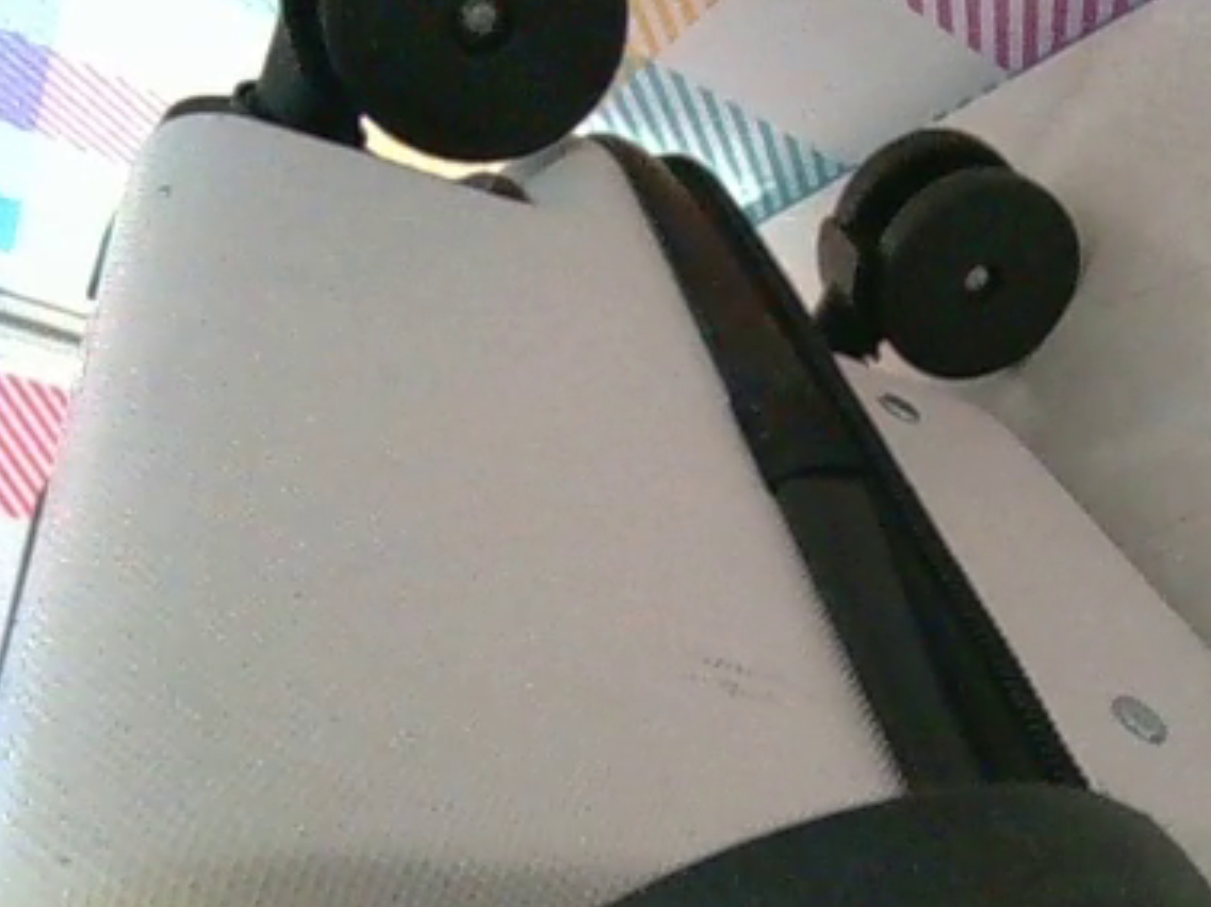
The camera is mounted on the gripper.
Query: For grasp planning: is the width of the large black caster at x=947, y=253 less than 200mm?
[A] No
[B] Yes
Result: B
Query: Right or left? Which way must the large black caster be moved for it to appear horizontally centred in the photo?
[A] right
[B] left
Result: B
